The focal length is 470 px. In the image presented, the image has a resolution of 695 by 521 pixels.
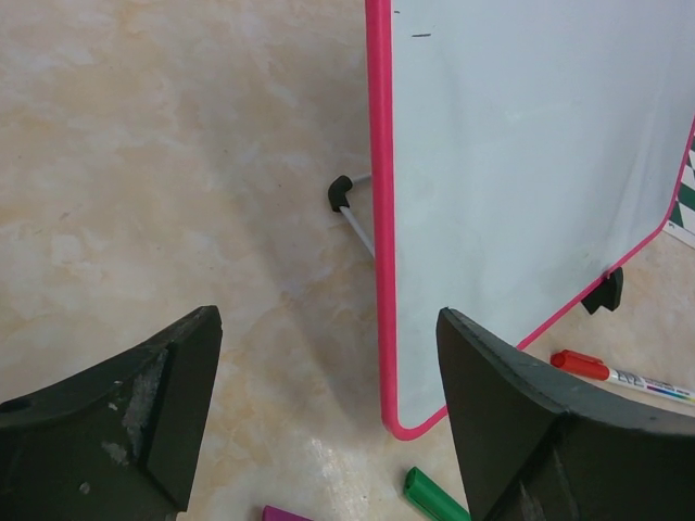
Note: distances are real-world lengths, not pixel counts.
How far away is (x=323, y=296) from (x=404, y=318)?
8.4cm

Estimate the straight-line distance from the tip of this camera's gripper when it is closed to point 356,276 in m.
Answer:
0.14

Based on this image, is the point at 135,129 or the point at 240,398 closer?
the point at 240,398

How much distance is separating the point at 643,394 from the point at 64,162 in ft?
1.32

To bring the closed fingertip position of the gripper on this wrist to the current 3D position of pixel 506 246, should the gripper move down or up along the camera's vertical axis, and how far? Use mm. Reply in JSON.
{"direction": "up", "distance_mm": 26}

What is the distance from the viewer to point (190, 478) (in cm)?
11.9

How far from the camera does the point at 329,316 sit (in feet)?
0.86

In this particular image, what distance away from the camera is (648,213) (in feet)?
1.22

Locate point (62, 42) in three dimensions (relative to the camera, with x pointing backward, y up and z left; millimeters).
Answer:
(-269, 130, 170)

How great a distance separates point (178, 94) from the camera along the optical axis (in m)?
0.29

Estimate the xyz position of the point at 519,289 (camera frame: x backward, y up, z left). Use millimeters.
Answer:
(-258, -16, -93)

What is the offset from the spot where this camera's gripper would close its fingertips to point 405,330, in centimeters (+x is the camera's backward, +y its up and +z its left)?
(-4.5, -0.9, -3.1)

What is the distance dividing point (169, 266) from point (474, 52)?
0.17m

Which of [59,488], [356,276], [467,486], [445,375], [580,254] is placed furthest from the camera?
[580,254]

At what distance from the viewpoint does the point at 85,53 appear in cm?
27.2

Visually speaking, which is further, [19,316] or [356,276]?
[356,276]

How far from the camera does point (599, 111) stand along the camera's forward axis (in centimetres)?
25.8

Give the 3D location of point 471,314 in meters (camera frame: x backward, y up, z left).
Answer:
(-0.230, -0.026, -0.060)

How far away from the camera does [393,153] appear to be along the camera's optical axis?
157 millimetres

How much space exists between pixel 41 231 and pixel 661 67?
0.37 meters

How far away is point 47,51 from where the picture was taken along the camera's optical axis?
262 mm

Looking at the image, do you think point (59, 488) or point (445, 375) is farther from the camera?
point (445, 375)

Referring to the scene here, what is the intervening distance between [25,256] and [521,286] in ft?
0.82

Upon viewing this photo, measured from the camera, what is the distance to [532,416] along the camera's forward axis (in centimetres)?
8.0

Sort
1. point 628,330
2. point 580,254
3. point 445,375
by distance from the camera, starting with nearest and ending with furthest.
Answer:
1. point 445,375
2. point 580,254
3. point 628,330

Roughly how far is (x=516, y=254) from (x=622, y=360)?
17.7cm

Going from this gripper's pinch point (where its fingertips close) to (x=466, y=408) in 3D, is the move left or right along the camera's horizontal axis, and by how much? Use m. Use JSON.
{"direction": "right", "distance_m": 0.035}
